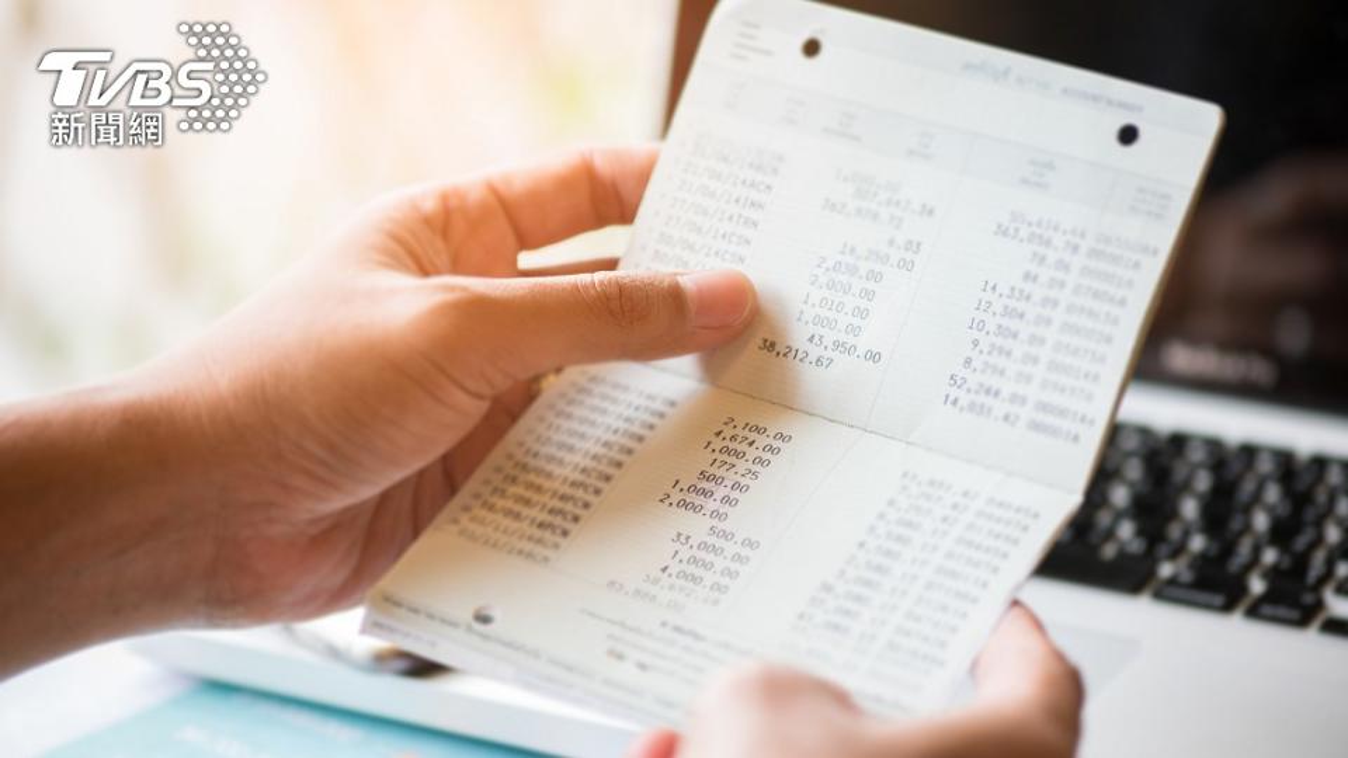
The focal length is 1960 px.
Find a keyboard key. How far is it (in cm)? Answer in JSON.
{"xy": [1097, 567], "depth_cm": 50.9}
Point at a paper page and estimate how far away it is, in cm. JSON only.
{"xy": [709, 549], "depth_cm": 43.9}
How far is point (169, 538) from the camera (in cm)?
47.2
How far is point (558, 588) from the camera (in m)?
0.442
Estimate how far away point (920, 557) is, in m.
0.427
